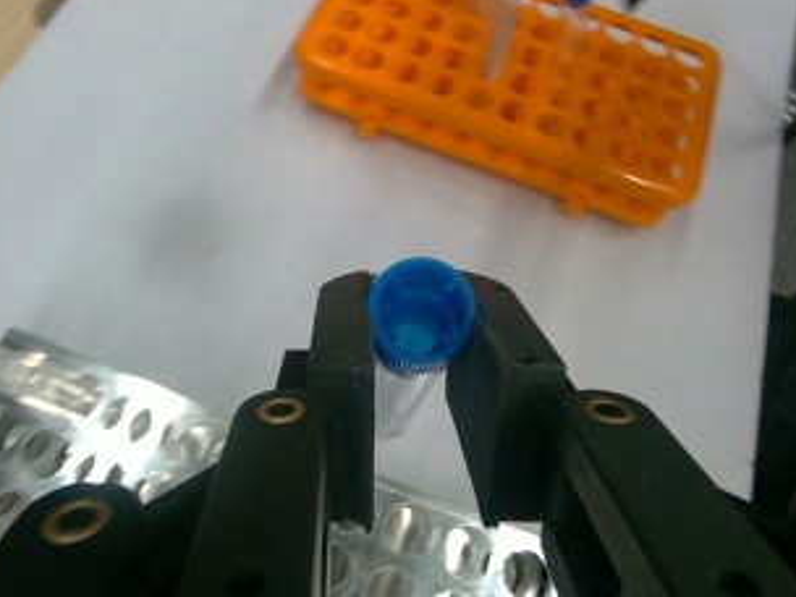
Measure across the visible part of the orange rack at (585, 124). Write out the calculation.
True span: about 23.9 cm
Edges: (314, 14), (702, 151)
Span in pixels = sqrt((702 - 314)^2 + (151 - 14)^2) = 411 px
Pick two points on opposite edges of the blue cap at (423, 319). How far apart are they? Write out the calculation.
True span: about 1.9 cm
Edges: (412, 261), (434, 371)
Span in pixels = sqrt((434 - 412)^2 + (371 - 261)^2) = 112 px
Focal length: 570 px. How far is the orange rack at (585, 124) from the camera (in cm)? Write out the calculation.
Depth = focal length * true span / span in pixels = 570 * 23.9 / 411 = 33.1 cm
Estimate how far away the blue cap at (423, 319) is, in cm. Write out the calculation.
Depth = focal length * true span / span in pixels = 570 * 1.9 / 112 = 9.7 cm
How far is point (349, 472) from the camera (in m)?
0.080
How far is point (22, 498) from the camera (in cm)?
20.8
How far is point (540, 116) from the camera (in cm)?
32.3
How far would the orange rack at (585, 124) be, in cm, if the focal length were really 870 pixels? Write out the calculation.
Depth = focal length * true span / span in pixels = 870 * 23.9 / 411 = 50.6 cm
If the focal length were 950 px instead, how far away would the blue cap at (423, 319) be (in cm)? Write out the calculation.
Depth = focal length * true span / span in pixels = 950 * 1.9 / 112 = 16.1 cm
